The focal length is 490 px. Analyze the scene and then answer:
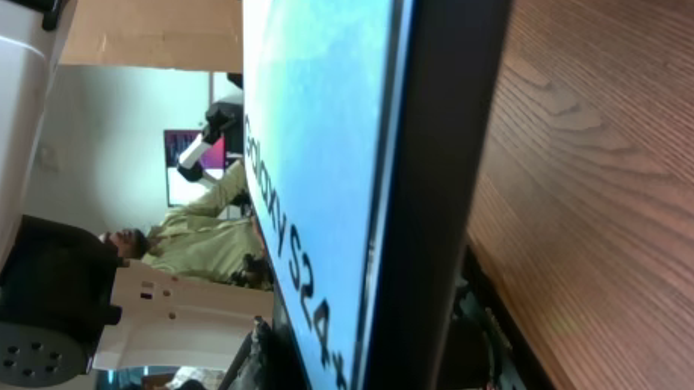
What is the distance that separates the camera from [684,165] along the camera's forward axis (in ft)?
1.018

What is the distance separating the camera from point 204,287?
35.9 centimetres

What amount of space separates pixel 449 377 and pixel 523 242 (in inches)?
5.37

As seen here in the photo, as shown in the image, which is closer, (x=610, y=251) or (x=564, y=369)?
(x=610, y=251)

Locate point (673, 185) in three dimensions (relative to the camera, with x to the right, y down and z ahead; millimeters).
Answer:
(199, -6, 317)

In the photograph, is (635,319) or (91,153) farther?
(91,153)

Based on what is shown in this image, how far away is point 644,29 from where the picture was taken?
33.4 cm

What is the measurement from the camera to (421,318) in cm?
4.7

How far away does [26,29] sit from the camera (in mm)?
195

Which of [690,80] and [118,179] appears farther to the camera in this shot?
[118,179]

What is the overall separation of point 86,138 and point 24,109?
12.701 feet

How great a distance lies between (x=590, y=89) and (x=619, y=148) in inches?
2.05

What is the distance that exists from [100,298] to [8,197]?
0.322ft

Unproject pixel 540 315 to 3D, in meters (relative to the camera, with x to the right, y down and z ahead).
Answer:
(0.162, 0.101, 0.434)

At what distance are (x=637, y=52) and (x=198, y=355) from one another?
0.365m

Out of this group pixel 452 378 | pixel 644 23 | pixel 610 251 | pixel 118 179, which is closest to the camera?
pixel 644 23

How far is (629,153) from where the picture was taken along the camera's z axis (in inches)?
13.67

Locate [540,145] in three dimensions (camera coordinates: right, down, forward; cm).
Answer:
(16.4, -4.2, 43.2)

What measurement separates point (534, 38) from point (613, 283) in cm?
21.5

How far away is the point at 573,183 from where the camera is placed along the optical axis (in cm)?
39.6

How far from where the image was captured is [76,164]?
3663 mm

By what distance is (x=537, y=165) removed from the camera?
43.6cm

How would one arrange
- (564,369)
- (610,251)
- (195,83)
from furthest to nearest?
(195,83) > (564,369) > (610,251)
